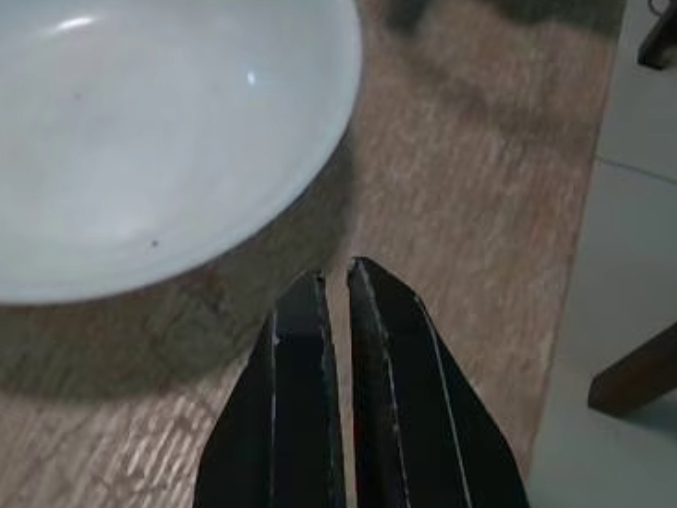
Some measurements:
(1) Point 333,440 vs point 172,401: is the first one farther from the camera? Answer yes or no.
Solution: no
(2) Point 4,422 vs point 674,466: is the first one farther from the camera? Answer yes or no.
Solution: no
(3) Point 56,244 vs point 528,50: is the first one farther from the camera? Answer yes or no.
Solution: no
